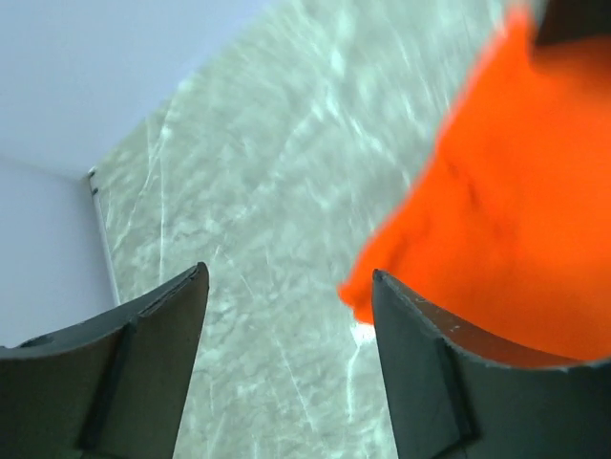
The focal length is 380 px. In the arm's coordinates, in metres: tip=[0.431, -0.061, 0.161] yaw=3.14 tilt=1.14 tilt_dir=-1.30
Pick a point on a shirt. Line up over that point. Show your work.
Shirt: pixel (516, 191)
Where the gripper would land: (402, 290)
Error right in the picture ≈ 0.081 m
Error up in the picture ≈ 0.060 m
Picture right, in the arm's axes = (cos(yaw), sin(yaw)) = (cos(3.14), sin(3.14)) = (-1.000, 0.002)
Picture up, in the arm's axes = (-sin(yaw), cos(yaw)) = (-0.002, -1.000)
Move = error right × picture right + error up × picture up = 0.081 × (-1.000, 0.002) + 0.060 × (-0.002, -1.000) = (-0.081, -0.060) m
New position = tip + move = (0.431, -0.061) + (-0.081, -0.060) = (0.350, -0.121) m
Length of the move = √((-0.081)² + (-0.060)²) = 0.101 m
Lined up before moving (within 0.02 m)? 0.101 ≥ 0.02, so no
